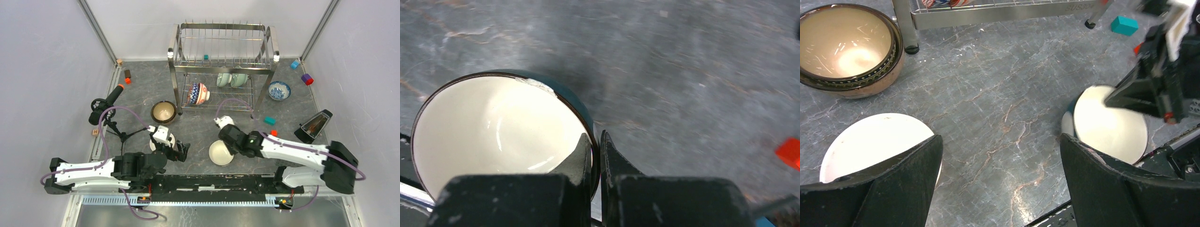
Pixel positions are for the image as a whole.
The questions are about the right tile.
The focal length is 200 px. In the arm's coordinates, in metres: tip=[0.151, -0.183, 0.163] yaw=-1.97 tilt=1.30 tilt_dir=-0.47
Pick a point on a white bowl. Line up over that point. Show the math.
White bowl: at (871, 142)
Spot straight below the gripper: (976, 170)
Gap right in the image ≈ -0.129 m
Gap up in the image ≈ 0.023 m
Image right, in the arm's axes = (cos(yaw), sin(yaw)) = (cos(-1.97), sin(-1.97)) = (-0.389, -0.921)
Image up, in the arm's axes = (-sin(yaw), cos(yaw)) = (0.921, -0.389)
Move = gap right · image right + gap up · image up = -0.129 · (-0.389, -0.921) + 0.023 · (0.921, -0.389) = (0.071, 0.110) m
Goal = tip + move = (0.151, -0.183) + (0.071, 0.110) = (0.222, -0.073) m
Distance to move = √(0.071² + 0.110²) = 0.131 m
Already lined up (within 0.02 m)? 0.131 ≥ 0.02, so no
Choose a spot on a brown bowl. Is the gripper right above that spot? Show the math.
Brown bowl: at (847, 45)
Spot straight below the gripper: (976, 170)
Gap right in the image ≈ -0.189 m
Gap up in the image ≈ 0.156 m
Image right, in the arm's axes = (cos(yaw), sin(yaw)) = (cos(-1.97), sin(-1.97)) = (-0.389, -0.921)
Image up, in the arm's axes = (-sin(yaw), cos(yaw)) = (0.921, -0.389)
Move = gap right · image right + gap up · image up = -0.189 · (-0.389, -0.921) + 0.156 · (0.921, -0.389) = (0.217, 0.113) m
Goal = tip + move = (0.151, -0.183) + (0.217, 0.113) = (0.368, -0.070) m
Distance to move = √(0.217² + 0.113²) = 0.245 m
Lined up (within 0.02 m)? 0.245 ≥ 0.02, so no
